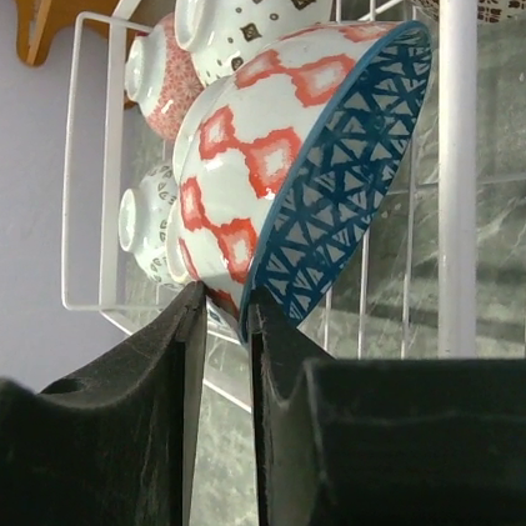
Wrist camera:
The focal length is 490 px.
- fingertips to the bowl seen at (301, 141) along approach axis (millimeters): 11
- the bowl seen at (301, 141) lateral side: right
